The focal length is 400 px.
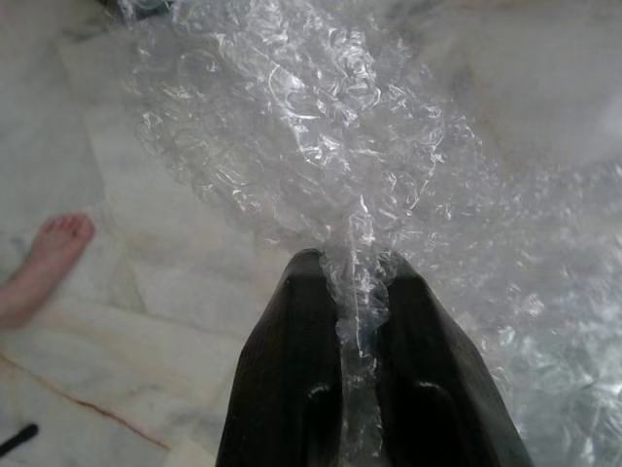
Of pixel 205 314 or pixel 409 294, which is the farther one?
pixel 205 314

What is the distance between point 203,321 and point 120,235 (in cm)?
22.9

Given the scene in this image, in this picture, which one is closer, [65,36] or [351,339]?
[351,339]

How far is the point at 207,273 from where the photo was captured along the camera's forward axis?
0.685m

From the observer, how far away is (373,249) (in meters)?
0.082

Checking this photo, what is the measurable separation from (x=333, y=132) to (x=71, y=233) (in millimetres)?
807

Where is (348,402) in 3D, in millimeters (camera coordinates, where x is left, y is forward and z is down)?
(-6, 68, 29)

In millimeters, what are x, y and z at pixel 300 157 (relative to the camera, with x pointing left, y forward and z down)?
(4, 103, -20)

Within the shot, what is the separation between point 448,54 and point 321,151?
0.625 meters

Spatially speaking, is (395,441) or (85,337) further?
(85,337)

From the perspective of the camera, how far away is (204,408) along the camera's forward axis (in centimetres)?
70.3

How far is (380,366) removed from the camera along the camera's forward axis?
6.5 centimetres

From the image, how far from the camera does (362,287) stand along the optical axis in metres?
0.074

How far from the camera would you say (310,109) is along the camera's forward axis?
0.106 m

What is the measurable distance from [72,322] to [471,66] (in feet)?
2.881

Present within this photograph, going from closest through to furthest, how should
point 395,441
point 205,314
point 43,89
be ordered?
point 395,441 < point 205,314 < point 43,89

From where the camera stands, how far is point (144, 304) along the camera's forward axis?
2.394ft

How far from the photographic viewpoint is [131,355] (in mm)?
753

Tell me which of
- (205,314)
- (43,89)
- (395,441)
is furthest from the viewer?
(43,89)

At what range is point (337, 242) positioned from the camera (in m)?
0.082

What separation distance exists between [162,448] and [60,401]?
0.849ft

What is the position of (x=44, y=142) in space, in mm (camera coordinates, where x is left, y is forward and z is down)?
(553, 801, -186)

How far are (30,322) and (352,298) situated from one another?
37.95 inches
